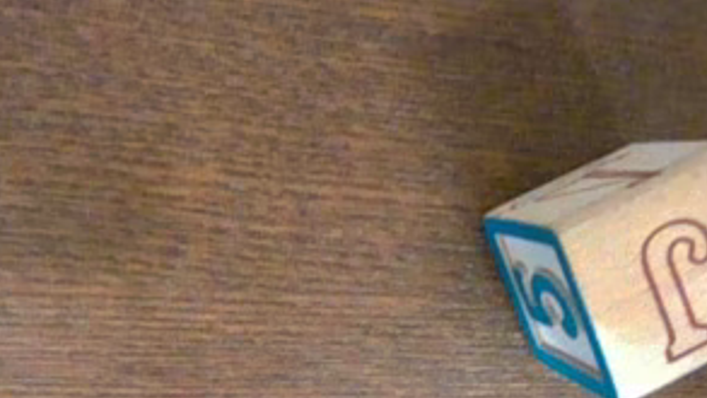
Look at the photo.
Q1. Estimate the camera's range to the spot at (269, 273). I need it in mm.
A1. 134 millimeters.

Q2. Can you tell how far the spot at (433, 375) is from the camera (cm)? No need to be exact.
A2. 14 centimeters.

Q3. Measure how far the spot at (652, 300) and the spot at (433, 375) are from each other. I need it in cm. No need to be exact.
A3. 4 centimeters.

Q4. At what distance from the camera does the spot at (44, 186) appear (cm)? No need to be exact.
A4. 13 centimeters.

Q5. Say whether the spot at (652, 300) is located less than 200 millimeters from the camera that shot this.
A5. Yes.

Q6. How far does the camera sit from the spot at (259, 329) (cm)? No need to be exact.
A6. 13 centimeters.

